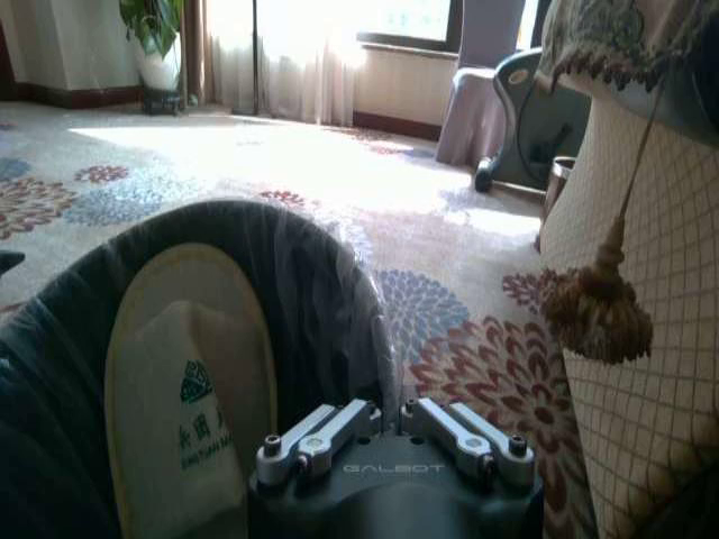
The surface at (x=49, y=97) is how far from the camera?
2518 millimeters

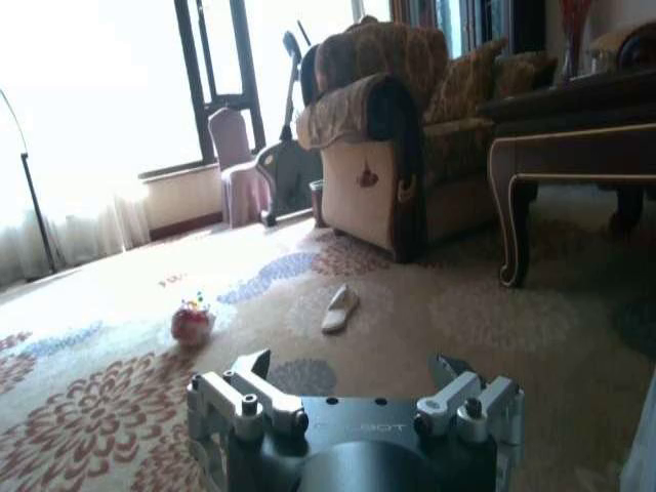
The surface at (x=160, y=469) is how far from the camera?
769 millimeters

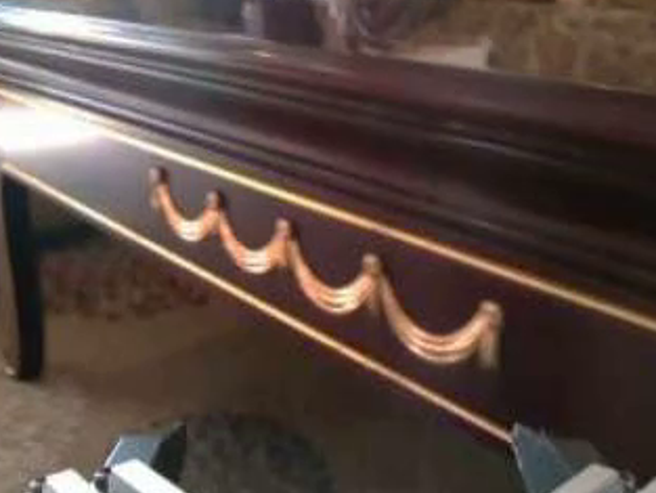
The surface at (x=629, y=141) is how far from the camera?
392 millimeters

